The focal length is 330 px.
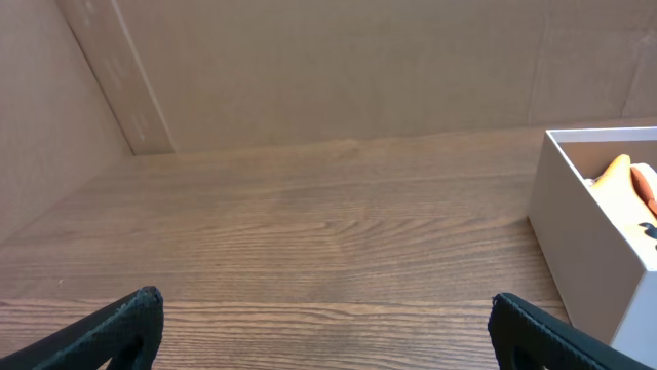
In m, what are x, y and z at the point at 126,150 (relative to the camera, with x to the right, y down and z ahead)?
(-0.434, -0.076, 0.707)

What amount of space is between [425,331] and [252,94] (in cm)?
48.4

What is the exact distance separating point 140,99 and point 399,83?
48.7cm

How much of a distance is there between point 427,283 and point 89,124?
2.171ft

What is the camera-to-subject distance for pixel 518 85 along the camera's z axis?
0.540 metres

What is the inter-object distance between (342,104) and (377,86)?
0.221 ft

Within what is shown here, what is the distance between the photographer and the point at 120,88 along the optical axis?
2.069ft

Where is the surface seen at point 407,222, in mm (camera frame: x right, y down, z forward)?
(91, 43, 394)

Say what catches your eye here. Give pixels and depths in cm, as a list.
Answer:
- cardboard wall (339, 72): 56.0 cm

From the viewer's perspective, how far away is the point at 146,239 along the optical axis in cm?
43.5

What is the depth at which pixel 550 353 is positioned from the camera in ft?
0.232

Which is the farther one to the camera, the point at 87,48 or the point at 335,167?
the point at 87,48

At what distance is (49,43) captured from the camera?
1.821ft

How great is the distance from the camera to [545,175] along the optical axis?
1.034ft

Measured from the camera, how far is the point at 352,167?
53.1cm

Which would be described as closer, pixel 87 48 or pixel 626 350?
pixel 626 350

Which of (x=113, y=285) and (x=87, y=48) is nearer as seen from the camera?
(x=113, y=285)

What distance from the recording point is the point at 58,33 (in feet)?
1.866
